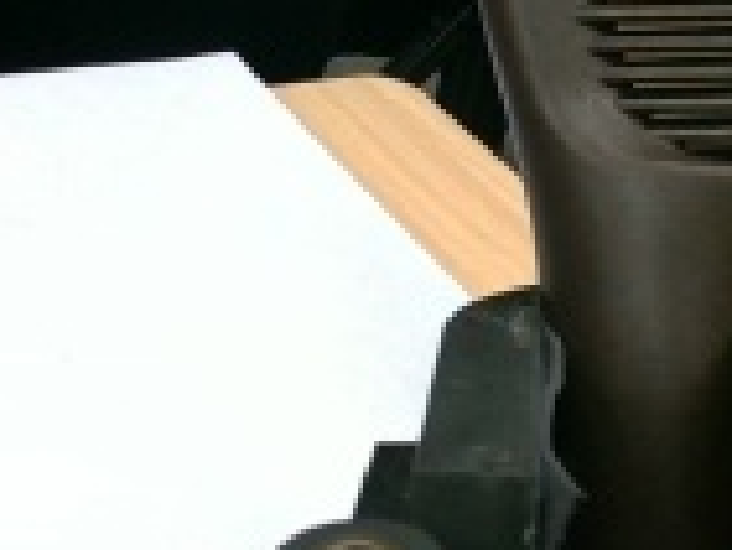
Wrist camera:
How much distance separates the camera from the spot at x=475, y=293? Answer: I'd estimate 44.2 centimetres.
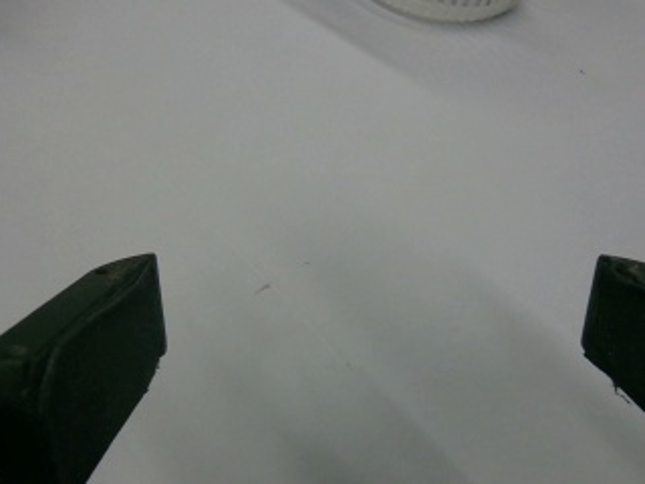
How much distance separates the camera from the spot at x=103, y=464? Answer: I'd estimate 12.9 centimetres.
